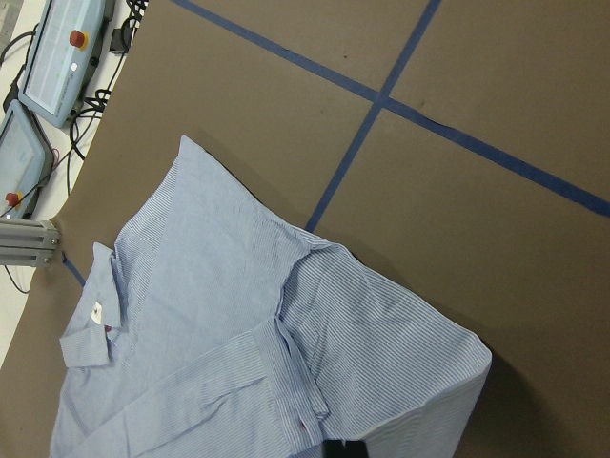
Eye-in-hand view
Question: farther from camera: pixel x=43, y=423 than pixel x=26, y=277?
Answer: No.

Question: farther from camera: pixel x=128, y=91 than pixel x=7, y=334?
Answer: No.

Question: From this vantage point, how far off is pixel x=498, y=90, in centimeters? Reply in plain English.
Answer: I'd say 33.7 centimetres.

Question: Can you tell how far pixel x=494, y=139 is from the camera, in centimeters? Reply in plain English.
Answer: Approximately 33.5 centimetres.

